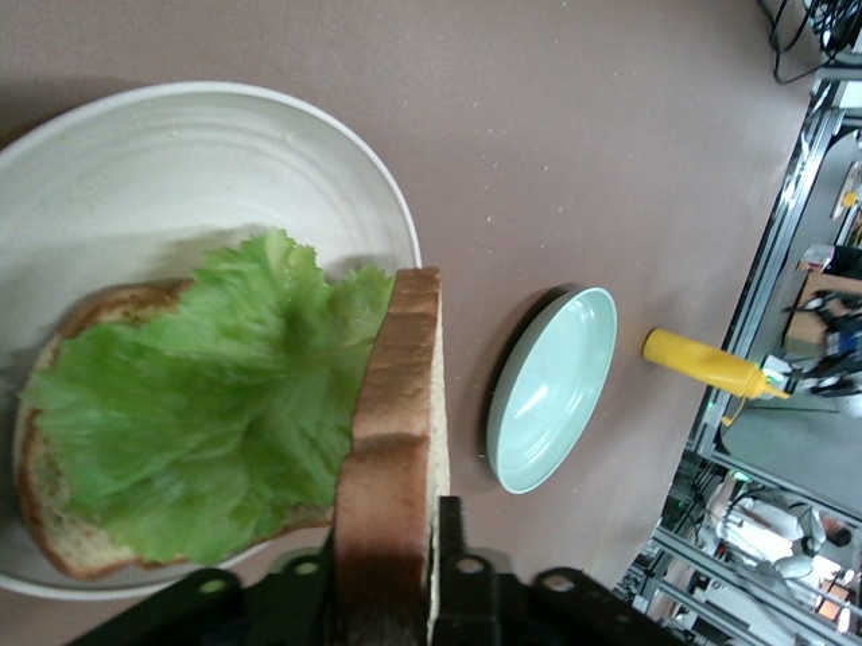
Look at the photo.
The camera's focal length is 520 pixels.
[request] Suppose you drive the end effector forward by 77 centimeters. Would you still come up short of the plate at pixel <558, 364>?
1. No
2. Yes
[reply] 1
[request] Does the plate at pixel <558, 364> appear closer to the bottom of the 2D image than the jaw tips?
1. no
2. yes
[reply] 1
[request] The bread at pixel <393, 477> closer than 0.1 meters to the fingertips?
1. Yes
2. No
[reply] 1
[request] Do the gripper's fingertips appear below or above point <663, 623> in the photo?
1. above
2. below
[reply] 1
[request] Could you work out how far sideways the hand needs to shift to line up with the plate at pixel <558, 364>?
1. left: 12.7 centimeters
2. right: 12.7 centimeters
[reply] 2
